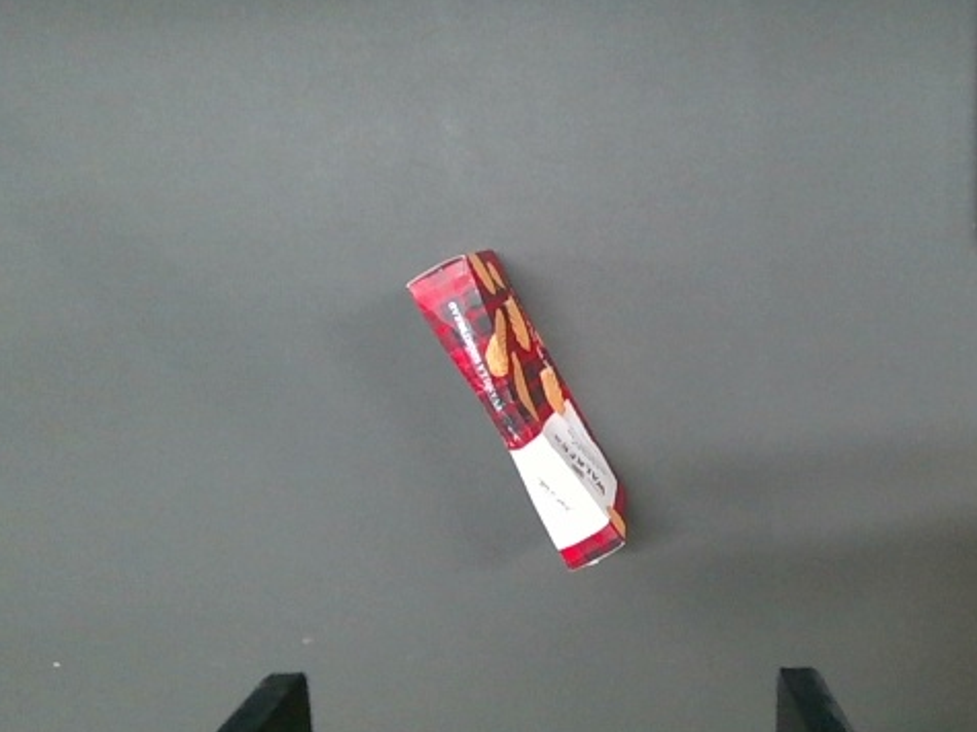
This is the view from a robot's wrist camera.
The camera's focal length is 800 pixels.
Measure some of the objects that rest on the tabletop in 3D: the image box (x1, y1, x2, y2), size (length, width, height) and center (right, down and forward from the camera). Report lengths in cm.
red snack box: [407, 251, 625, 570]; [20.5, 4.8, 11.1]; [2.8, 2.2, 54.0] cm

